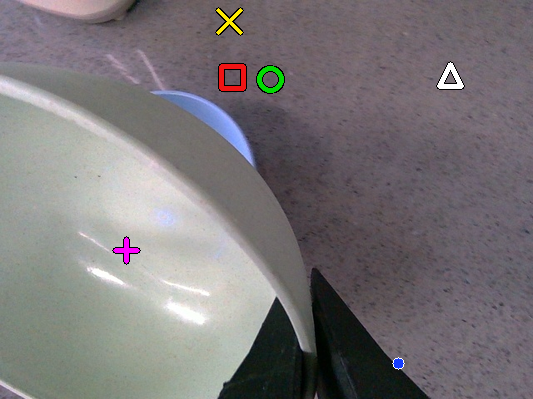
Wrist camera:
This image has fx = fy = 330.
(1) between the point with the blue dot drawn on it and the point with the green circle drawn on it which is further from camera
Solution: The point with the green circle drawn on it
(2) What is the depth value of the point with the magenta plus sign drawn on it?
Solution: 14.5cm
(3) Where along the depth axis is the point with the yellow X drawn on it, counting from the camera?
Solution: 29.9cm
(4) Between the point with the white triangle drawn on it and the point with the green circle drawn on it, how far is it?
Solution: 14.5cm
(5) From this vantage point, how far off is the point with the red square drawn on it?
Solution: 28.6cm
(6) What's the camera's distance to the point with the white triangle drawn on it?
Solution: 26.3cm
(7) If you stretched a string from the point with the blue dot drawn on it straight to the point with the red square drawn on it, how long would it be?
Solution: 25.7cm
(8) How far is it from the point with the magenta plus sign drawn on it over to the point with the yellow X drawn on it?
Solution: 24.3cm
